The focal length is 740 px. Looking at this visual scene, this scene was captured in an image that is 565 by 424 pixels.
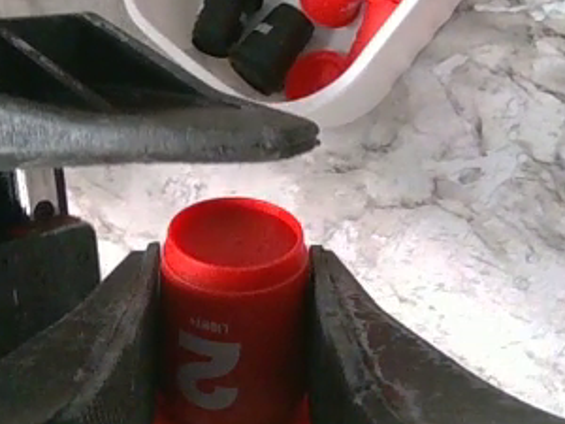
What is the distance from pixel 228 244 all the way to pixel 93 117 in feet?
0.105

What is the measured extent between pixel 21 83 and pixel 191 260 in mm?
67

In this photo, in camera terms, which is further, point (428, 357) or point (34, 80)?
point (34, 80)

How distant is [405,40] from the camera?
34.1 cm

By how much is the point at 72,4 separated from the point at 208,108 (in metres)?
0.396

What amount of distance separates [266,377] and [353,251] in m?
0.256

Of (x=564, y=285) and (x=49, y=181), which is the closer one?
(x=49, y=181)

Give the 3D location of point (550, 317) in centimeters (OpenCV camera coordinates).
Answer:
(11.7, 4.6, 33.2)

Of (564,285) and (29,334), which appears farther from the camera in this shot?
(564,285)

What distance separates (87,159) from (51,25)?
0.058 metres

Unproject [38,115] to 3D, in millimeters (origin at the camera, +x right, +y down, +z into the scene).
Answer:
(-42, -17, 125)

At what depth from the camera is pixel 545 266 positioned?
0.336m

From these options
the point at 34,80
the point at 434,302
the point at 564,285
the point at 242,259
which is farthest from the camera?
the point at 434,302

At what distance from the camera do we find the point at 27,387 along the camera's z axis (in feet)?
0.260

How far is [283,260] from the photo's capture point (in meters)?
0.119

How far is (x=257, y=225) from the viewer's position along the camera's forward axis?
13.0cm

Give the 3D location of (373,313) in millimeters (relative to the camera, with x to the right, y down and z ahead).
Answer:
(13, 15, 109)

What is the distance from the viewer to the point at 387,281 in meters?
0.365

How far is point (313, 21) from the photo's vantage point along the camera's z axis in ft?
1.277

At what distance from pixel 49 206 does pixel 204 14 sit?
23.4 cm

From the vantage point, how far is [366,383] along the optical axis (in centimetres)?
8.3

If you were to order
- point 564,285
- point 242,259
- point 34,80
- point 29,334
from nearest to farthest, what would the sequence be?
point 242,259, point 34,80, point 29,334, point 564,285

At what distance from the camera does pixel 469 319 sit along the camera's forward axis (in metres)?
0.346
